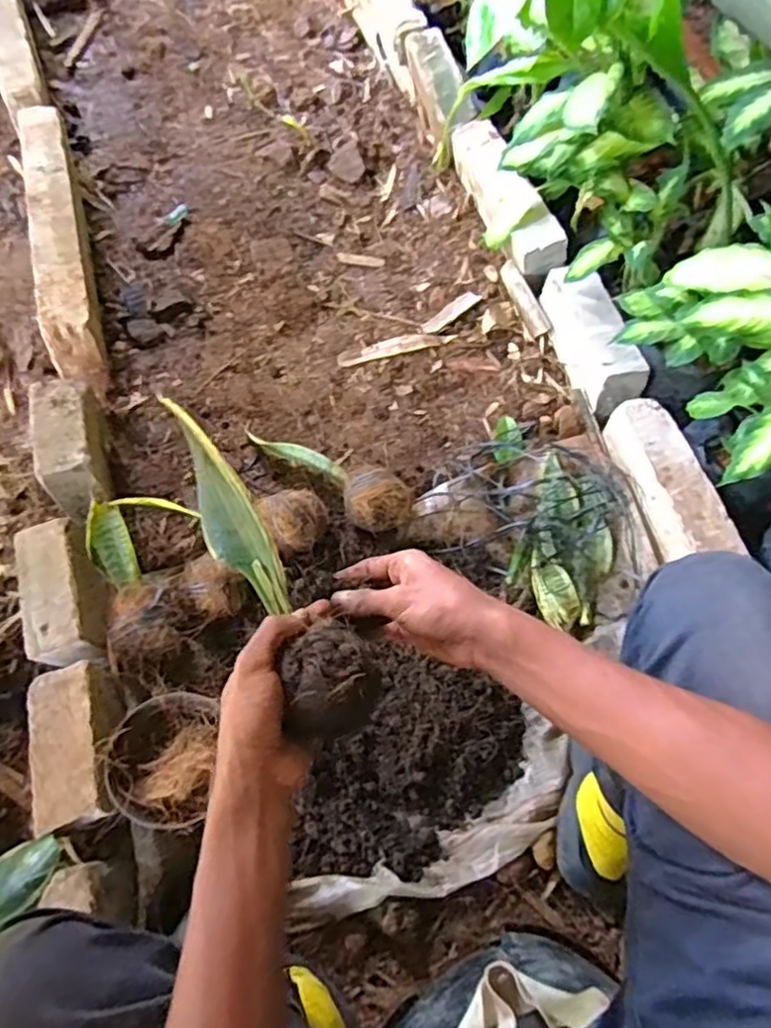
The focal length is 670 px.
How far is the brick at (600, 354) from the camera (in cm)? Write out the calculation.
Edges: (550, 271), (623, 402)
True span ≈ 25.2 cm
Span in the image = √((623 − 550)² + (402 − 271)²) = 150 px
Distance = focal length × true span ÷ span in the image = 670 × 25.2 ÷ 150 = 112.6 cm
